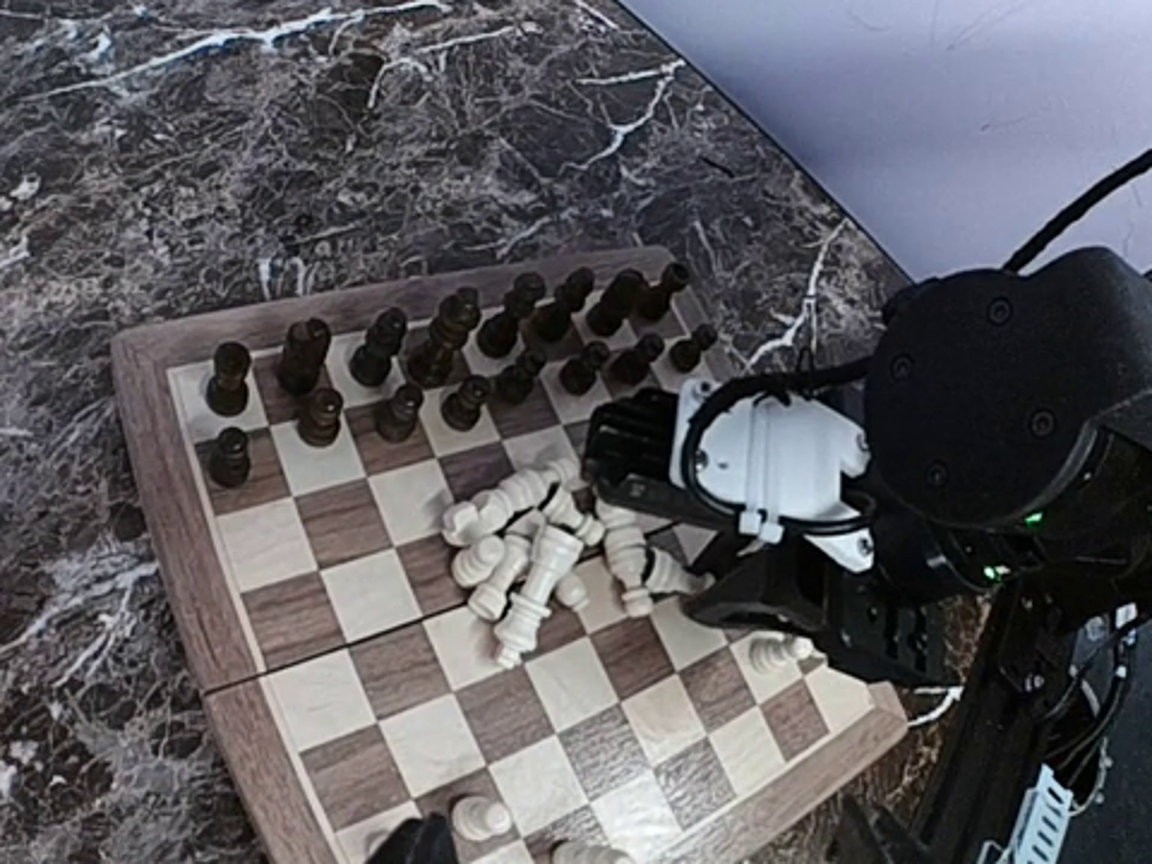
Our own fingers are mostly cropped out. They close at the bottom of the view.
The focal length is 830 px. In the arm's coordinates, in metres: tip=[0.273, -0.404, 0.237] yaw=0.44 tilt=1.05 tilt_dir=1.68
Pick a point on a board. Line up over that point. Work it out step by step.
Board: pixel (363, 706)
Spot straight below the gripper: (357, 850)
Offset right in the picture ≈ -0.001 m
Offset up in the picture ≈ 0.051 m
Picture right, in the arm's axes = (cos(yaw), sin(yaw)) = (cos(0.44), sin(0.44)) = (0.905, 0.426)
Picture up, in the arm's axes = (-sin(yaw), cos(yaw)) = (-0.426, 0.905)
Move = offset right × picture right + offset up × picture up = -0.001 × (0.905, 0.426) + 0.051 × (-0.426, 0.905) = (-0.023, 0.046) m
New position = tip + move = (0.273, -0.404) + (-0.023, 0.046) = (0.250, -0.358) m
Distance to move = √((-0.023)² + 0.046²) = 0.051 m
Lined up before moving (within 0.02 m)? 0.051 ≥ 0.02, so no
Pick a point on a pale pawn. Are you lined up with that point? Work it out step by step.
Pale pawn: pixel (582, 862)
Spot straight below the gripper: (357, 850)
Offset right in the picture ≈ 0.078 m
Offset up in the picture ≈ 0.001 m
Picture right, in the arm's axes = (cos(yaw), sin(yaw)) = (cos(0.44), sin(0.44)) = (0.905, 0.426)
Picture up, in the arm's axes = (-sin(yaw), cos(yaw)) = (-0.426, 0.905)
Move = offset right × picture right + offset up × picture up = 0.078 × (0.905, 0.426) + 0.001 × (-0.426, 0.905) = (0.070, 0.034) m
New position = tip + move = (0.273, -0.404) + (0.070, 0.034) = (0.343, -0.370) m
Distance to move = √(0.070² + 0.034²) = 0.078 m
Lined up (within 0.02 m)? 0.078 ≥ 0.02, so no
